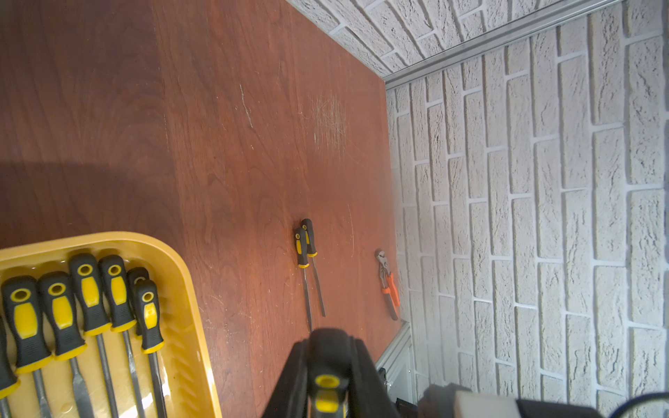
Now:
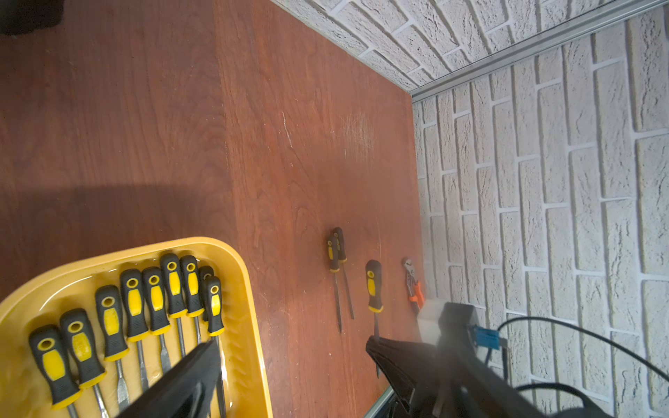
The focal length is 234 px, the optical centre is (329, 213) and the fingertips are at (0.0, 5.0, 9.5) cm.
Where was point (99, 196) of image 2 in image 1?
out of view
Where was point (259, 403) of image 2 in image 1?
out of view
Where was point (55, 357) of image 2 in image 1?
out of view
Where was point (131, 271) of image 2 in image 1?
[20, 280]
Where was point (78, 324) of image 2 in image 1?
out of view
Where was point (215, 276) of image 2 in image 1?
[150, 279]
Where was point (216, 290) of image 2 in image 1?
[149, 298]
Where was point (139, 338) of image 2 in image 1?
[37, 367]
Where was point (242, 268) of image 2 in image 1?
[183, 270]
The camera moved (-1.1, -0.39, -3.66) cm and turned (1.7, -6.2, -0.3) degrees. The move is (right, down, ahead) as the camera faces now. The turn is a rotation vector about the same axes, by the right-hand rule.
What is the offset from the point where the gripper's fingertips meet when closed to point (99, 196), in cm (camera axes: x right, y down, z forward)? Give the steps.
Same point in image 1: out of view, so can't triangulate
Depth ≈ 21.5 cm
Right of the camera = (x − centre x) × depth ÷ focal length = (99 − 329) × 21.5 ÷ 234 = -21.1 cm
Down from the camera = (y − centre y) × depth ÷ focal length = (196 − 213) × 21.5 ÷ 234 = -1.6 cm
From the fingertips = (right, down, depth) − fingertips = (-21.1, -1.6, 21.5) − (0.0, 5.0, 9.5) = (-21.1, -6.6, 12.0) cm
Is that point where the fingertips would close? no
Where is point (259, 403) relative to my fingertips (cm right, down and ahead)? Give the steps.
Same point in image 1: out of view, so can't triangulate
Depth ≈ 26.3 cm
Right of the camera ≈ -8.0 cm
Down from the camera ≈ 20.0 cm
From the fingertips = (right, down, depth) − fingertips = (-8.0, 20.0, 26.3) − (0.0, 5.0, 9.5) = (-8.0, 15.0, 16.8) cm
Is that point where the fingertips would close? no
